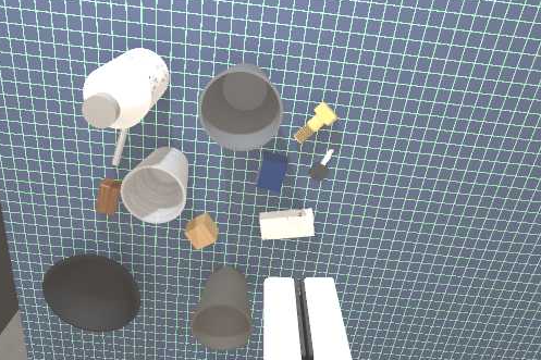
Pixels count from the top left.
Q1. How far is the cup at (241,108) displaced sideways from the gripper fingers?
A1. left: 43mm

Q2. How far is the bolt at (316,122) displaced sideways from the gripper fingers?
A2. right: 49mm

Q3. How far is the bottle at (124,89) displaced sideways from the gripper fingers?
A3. left: 144mm

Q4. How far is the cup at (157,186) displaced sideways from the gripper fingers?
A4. left: 153mm

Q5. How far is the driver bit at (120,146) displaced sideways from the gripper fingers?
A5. left: 198mm

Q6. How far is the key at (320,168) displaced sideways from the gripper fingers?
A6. right: 60mm

